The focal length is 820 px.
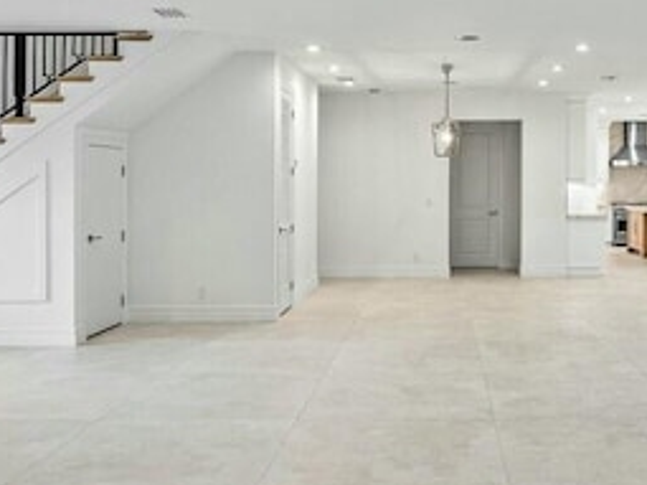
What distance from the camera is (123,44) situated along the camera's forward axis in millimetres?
7838

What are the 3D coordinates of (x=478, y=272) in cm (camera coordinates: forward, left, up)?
(1297, -251, -48)

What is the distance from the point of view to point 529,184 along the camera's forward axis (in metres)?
12.2

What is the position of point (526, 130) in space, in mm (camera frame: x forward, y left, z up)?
(12131, -3122, 1711)

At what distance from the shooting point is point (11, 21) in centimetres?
754

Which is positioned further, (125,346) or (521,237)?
(521,237)

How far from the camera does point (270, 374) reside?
21.1ft

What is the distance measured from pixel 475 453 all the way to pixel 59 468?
2125 millimetres

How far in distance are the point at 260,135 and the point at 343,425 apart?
173 inches

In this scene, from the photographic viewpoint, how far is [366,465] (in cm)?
428

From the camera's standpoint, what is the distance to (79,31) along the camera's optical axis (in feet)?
25.8

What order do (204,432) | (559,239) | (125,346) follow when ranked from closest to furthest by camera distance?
1. (204,432)
2. (125,346)
3. (559,239)

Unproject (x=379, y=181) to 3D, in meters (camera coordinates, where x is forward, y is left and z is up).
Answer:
(12.45, -0.89, 0.94)

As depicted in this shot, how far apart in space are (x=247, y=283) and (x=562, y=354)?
3511 mm

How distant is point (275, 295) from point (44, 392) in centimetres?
307

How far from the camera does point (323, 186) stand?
41.5ft

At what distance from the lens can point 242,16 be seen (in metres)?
6.82

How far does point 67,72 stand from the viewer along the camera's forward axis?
8300 millimetres

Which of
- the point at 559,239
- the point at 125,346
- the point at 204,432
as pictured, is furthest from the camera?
the point at 559,239

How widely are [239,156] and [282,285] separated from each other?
60.2 inches

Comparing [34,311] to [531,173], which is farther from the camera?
[531,173]

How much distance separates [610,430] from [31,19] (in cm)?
579

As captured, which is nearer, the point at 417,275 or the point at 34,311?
the point at 34,311
